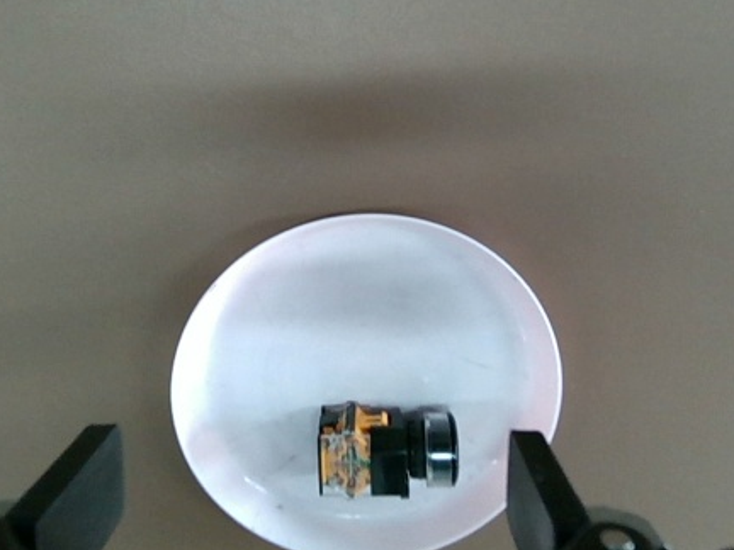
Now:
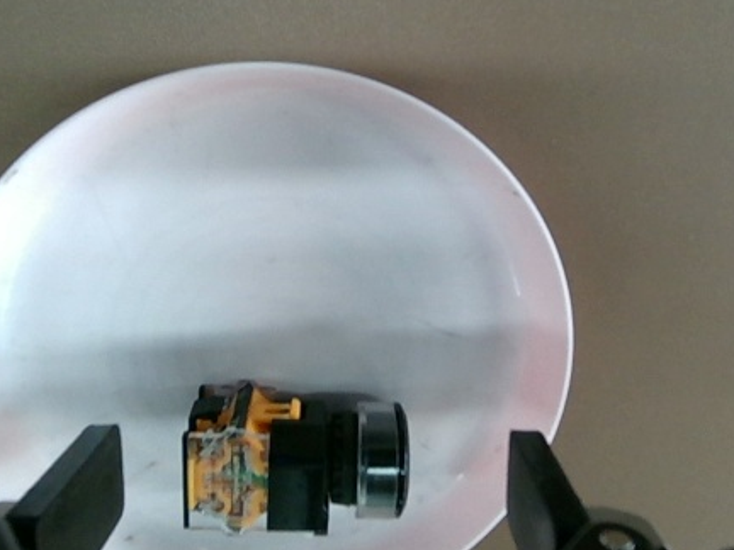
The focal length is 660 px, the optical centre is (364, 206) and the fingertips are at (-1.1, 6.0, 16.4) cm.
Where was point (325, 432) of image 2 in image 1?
[404, 432]
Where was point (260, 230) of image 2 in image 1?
[356, 307]
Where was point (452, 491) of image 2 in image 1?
[490, 471]
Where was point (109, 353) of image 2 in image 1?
[265, 388]
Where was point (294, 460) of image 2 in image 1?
[385, 451]
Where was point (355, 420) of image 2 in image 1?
[423, 424]
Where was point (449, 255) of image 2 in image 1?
[478, 317]
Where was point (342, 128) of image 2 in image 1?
[404, 243]
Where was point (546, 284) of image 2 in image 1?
[541, 334]
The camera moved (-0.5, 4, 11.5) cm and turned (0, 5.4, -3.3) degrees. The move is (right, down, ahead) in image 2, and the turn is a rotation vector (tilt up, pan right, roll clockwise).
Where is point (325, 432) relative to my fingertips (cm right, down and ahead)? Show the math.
Match in image 1: (404, 432)
Lens distortion: small
Without the rotation = (404, 432) rotated by (0, -5.4, 3.3) degrees = (329, 432)
Parallax in x = 329 − 325 = 4 px, too small to triangulate
Estimated depth ≈ 19.8 cm
Right of the camera = (x − centre x) × depth / focal length = (325 − 364) × 19.8 / 660 = -1.2 cm
Down from the camera = (y − centre y) × depth / focal length = (432 − 206) × 19.8 / 660 = 6.8 cm
From the fingertips = (right, down, depth) − fingertips = (-1.2, 6.8, 19.8) − (-1.1, 6.0, 16.4) = (-0.1, 0.8, 3.4) cm
Would the fingertips close on that exact spot? no
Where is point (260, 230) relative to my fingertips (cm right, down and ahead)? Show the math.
Match in image 1: (356, 307)
Lens distortion: small
Without the rotation = (356, 307) rotated by (0, -5.4, 3.3) degrees = (288, 305)
Parallax in y = 305 − 230 = 75 px
Pixels from centre = 305 − 206 = 99 px
Depth = (focal length × move down − pixels from centre × move ahead) / parallax = (660 × 4 − 99 × 11.5) / 75 = (2640 − 1138.5) / 75 = 1501.5 / 75 = 20.0 cm
Right of the camera = (x − centre x) × depth / focal length = (260 − 364) × 20.0 / 660 = -3.2 cm
Down from the camera = (y − centre y) × depth / focal length = (230 − 206) × 20.0 / 660 = 0.7 cm
From the fingertips = (right, down, depth) − fingertips = (-3.2, 0.7, 20.0) − (-1.1, 6.0, 16.4) = (-2.1, -5.3, 3.6) cm
Would the fingertips close on that exact spot? no
